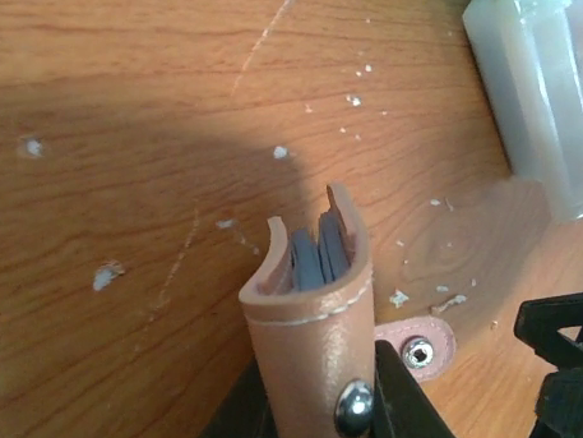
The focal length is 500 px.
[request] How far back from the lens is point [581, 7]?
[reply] around 31.9 centimeters
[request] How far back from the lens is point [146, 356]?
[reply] around 10.6 centimeters
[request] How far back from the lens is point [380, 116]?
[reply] around 17.4 centimeters
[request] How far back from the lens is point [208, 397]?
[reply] around 11.7 centimeters
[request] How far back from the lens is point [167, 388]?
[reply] around 10.9 centimeters
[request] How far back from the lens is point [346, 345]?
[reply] around 7.0 centimeters
